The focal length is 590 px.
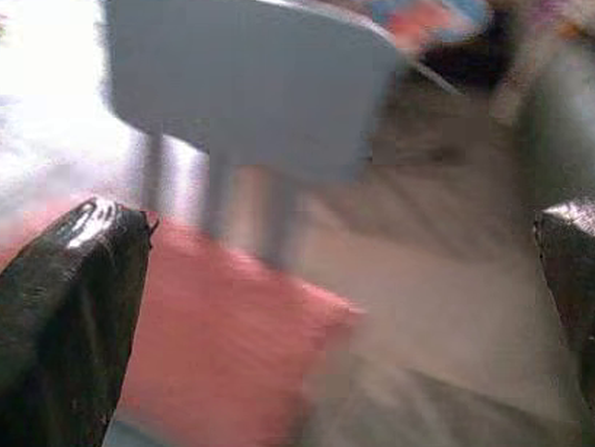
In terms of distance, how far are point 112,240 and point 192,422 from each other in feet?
1.608

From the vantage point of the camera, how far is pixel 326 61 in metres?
0.591

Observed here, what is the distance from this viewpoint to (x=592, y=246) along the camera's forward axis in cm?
8.5

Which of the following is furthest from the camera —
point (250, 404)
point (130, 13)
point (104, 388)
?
point (130, 13)

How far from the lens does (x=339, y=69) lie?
58.9cm

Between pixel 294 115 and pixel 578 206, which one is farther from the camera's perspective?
pixel 294 115

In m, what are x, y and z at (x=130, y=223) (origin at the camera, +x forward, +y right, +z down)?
(0.096, -0.027, 0.000)

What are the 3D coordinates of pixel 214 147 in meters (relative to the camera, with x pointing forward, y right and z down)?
(0.682, -0.095, -0.088)

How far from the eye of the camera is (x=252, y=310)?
0.626m

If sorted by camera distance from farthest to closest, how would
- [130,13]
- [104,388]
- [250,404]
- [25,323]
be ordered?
[130,13] > [250,404] > [104,388] > [25,323]

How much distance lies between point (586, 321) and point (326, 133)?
1.777 ft

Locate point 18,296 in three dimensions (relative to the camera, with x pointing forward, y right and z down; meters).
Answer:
(0.069, -0.032, 0.008)

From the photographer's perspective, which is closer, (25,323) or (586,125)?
(25,323)

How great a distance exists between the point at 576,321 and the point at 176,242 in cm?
62.4

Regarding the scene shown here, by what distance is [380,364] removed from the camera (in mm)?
1023

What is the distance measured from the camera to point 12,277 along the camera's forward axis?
73mm

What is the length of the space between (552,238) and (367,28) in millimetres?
502

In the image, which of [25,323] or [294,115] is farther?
[294,115]

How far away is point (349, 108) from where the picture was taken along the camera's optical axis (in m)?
0.599

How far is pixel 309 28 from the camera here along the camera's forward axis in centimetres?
58.6

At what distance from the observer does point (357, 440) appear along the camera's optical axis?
917 mm

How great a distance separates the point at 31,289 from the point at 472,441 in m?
0.959

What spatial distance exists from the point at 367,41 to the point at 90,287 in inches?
21.01
